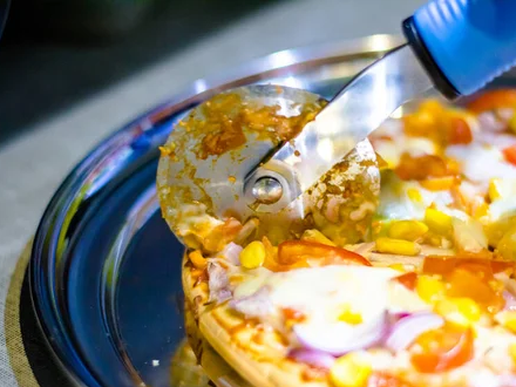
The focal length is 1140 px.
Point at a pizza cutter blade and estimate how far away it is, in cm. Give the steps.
Pixel: (242, 153)
Opposite edges: (162, 150), (378, 192)
Span in pixels = √((378 - 162)² + (192 - 150)²) = 220 px
Real span ≈ 6.7 cm
Depth = focal length · real span / span in pixels = 1140 · 6.7 / 220 = 34.7 cm
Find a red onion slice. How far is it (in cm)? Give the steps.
Pixel: (340, 337)
Opposite edges: (297, 338), (385, 333)
Span in pixels = √((385 - 297)² + (338 - 333)²) = 88 px
Real span ≈ 2.3 cm
Depth = focal length · real span / span in pixels = 1140 · 2.3 / 88 = 29.8 cm
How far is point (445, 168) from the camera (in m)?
0.376
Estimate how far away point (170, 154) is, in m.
0.349
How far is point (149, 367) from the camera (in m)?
0.315
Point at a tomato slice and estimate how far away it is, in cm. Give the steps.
Pixel: (316, 255)
Opposite edges: (278, 251), (371, 264)
Span in pixels = √((371 - 278)² + (264 - 251)²) = 94 px
Real span ≈ 2.7 cm
Depth = focal length · real span / span in pixels = 1140 · 2.7 / 94 = 32.7 cm
